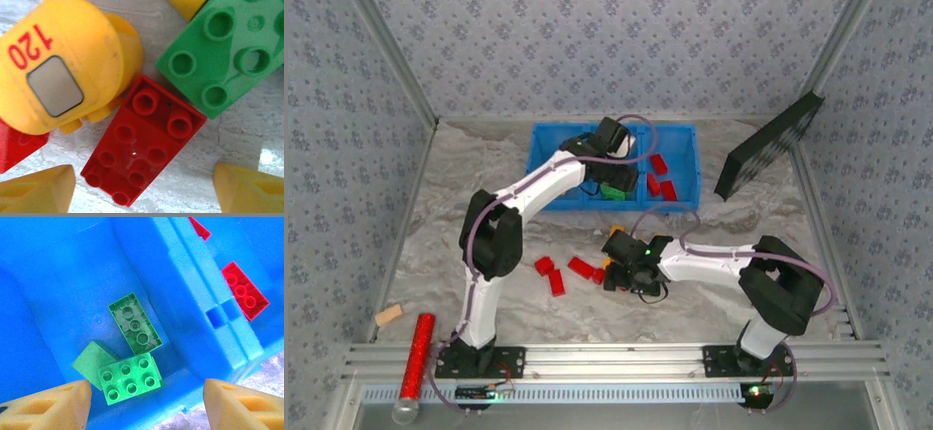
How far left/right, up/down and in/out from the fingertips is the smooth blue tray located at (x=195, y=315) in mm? Right: 31 millimeters, then up: 29 millimeters, then forward: 33 millimeters.
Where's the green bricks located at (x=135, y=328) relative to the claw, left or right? Left.
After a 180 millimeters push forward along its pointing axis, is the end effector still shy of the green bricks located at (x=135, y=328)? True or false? False.
